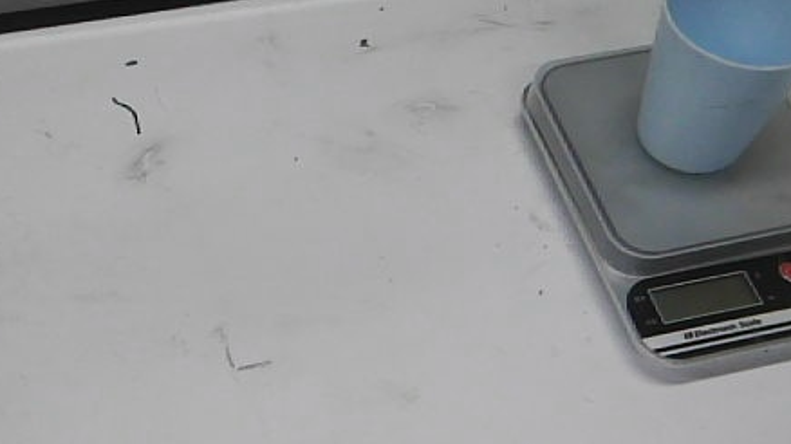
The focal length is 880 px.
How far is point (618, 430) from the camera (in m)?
0.428
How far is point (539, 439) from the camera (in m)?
0.424
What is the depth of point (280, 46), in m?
0.569
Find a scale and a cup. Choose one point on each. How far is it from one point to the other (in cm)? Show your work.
Scale: at (735, 268), depth: about 45.6 cm
Cup: at (741, 33), depth: about 44.5 cm
Difference across the image: about 11.6 cm
Depth difference = 45.6 - 44.5 = 1.1 cm
Distance = sqrt(difference across the image^2 + depth difference^2) = sqrt(11.6^2 + 1.1^2) = 11.7 cm
